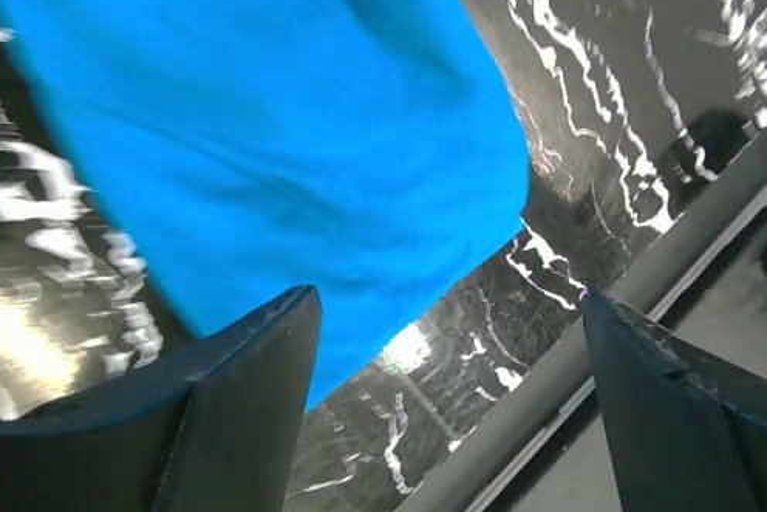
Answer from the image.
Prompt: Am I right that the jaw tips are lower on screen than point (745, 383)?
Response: No.

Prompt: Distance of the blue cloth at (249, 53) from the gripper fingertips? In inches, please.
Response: 4.0in.

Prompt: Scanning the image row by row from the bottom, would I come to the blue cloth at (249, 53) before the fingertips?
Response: No.

